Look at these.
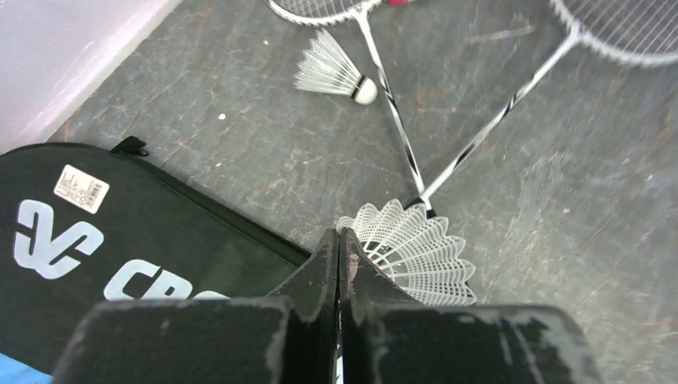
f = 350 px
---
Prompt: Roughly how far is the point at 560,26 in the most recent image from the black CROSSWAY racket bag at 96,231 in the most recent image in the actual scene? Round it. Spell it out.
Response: Fifty-two centimetres

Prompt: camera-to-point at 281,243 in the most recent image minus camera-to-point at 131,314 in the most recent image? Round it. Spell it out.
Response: Thirty-two centimetres

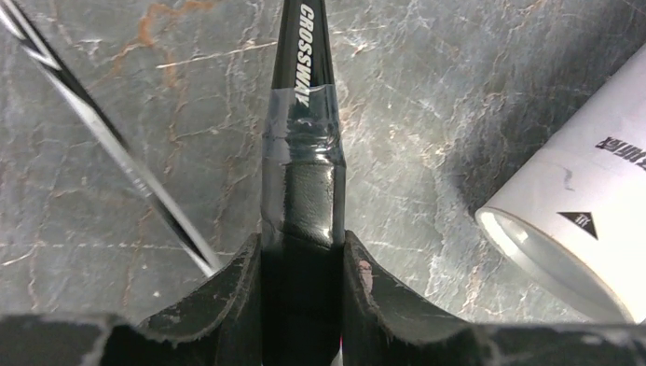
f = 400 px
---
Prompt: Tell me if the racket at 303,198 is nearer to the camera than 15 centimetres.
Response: Yes

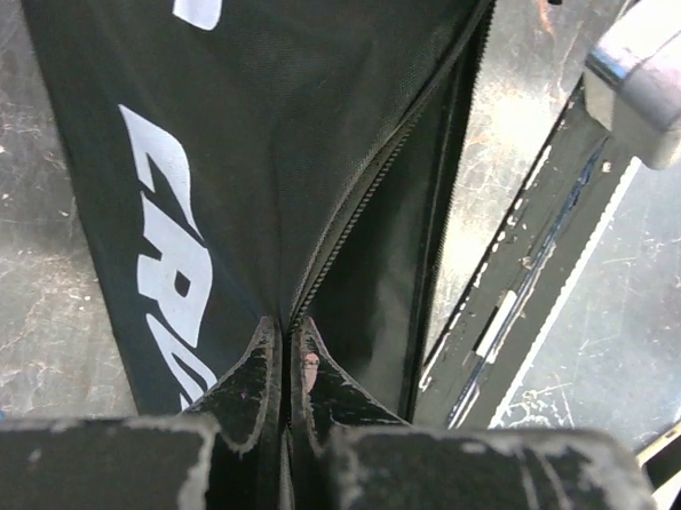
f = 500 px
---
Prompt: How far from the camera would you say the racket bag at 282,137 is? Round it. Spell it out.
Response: Fourteen centimetres

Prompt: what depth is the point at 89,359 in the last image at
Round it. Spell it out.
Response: Thirty-one centimetres

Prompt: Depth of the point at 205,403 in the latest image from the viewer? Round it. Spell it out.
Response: Eight centimetres

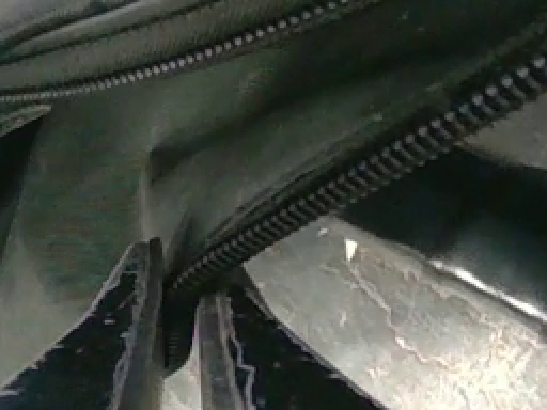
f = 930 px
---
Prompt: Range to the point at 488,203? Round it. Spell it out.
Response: Fifteen centimetres

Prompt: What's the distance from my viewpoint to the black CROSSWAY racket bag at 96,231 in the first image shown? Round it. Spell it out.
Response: Thirty-six centimetres

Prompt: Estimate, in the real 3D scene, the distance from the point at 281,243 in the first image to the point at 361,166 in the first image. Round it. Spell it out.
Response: Eleven centimetres

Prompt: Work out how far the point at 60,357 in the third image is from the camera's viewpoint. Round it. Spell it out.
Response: Thirty centimetres

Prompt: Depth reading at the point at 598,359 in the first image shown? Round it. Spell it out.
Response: Thirty-one centimetres

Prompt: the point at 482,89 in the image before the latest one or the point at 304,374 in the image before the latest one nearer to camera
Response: The point at 304,374 in the image before the latest one

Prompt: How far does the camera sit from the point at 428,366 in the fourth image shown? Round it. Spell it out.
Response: Twenty-one centimetres

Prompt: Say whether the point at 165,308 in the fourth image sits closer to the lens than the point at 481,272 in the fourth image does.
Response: Yes

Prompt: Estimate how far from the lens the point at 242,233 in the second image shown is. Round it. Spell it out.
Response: Seventeen centimetres

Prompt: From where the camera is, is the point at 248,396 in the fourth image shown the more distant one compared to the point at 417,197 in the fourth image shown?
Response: No

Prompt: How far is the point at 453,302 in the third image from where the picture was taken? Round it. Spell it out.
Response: Forty-seven centimetres

